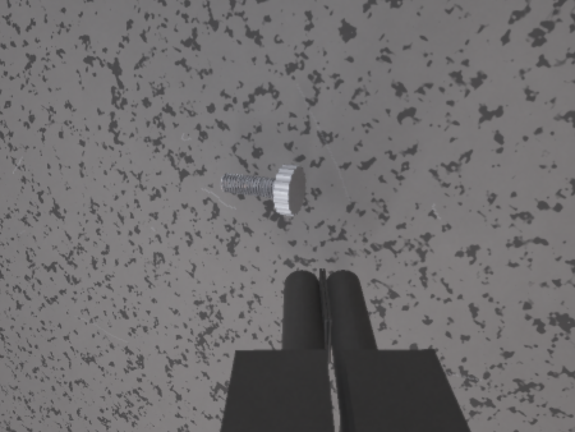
The distance from the camera to the surface at (77,111) comes out to 0.202m.
From where the picture was taken, the bolt at (284,188) is about 0.152m away.
Comparing the surface at (308,136) with the surface at (19,339), the nearer to the camera is the surface at (308,136).
